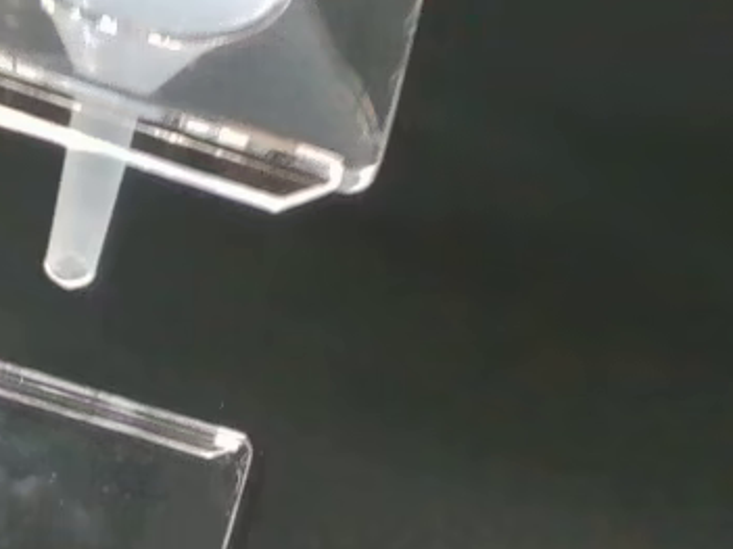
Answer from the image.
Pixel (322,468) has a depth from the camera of thirty-eight centimetres.
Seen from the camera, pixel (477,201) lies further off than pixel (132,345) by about nine centimetres.
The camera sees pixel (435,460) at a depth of thirty-nine centimetres.
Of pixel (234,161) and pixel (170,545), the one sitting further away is pixel (170,545).
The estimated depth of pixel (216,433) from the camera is thirty-seven centimetres.
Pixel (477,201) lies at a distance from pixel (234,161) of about thirty centimetres.
